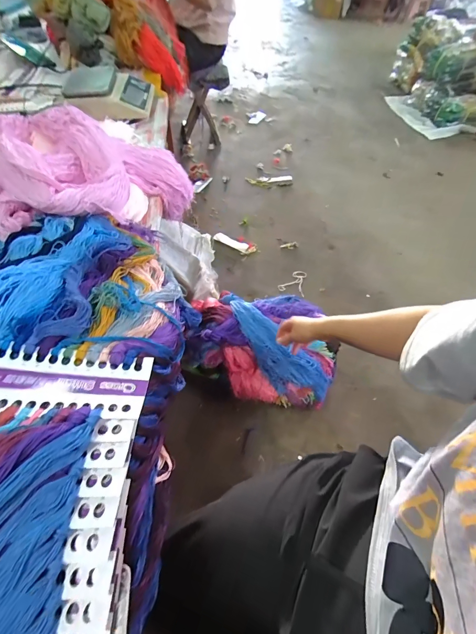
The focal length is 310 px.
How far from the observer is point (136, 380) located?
0.356m

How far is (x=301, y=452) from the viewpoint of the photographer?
0.965 metres

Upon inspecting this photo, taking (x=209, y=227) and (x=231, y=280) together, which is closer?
(x=231, y=280)

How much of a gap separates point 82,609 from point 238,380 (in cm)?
71.5

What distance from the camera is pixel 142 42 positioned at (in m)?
1.069

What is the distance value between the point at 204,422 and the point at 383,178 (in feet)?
6.819

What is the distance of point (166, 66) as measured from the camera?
113.5cm

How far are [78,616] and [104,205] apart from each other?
0.506m

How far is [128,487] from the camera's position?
0.300m

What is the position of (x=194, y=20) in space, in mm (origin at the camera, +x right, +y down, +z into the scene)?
(-220, -1490, 1567)

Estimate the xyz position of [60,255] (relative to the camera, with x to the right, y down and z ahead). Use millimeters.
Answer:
(-264, -91, 464)

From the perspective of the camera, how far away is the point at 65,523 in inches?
10.44

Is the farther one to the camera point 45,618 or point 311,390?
point 311,390

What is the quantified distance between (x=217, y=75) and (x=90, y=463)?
2085 millimetres

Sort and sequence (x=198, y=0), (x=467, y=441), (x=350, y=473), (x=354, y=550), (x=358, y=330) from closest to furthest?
(x=467, y=441) < (x=354, y=550) < (x=350, y=473) < (x=358, y=330) < (x=198, y=0)

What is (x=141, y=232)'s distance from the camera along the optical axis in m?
0.580

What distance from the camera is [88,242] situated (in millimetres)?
473

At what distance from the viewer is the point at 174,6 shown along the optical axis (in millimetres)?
1491

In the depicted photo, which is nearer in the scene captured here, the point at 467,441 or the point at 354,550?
the point at 467,441

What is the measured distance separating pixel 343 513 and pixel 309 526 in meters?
0.047

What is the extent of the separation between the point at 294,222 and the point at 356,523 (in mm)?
1541

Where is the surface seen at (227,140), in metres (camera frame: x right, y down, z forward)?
(-0.074, -1.277, 2.254)

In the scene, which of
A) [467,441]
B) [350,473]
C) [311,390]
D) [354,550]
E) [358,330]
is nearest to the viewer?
[467,441]
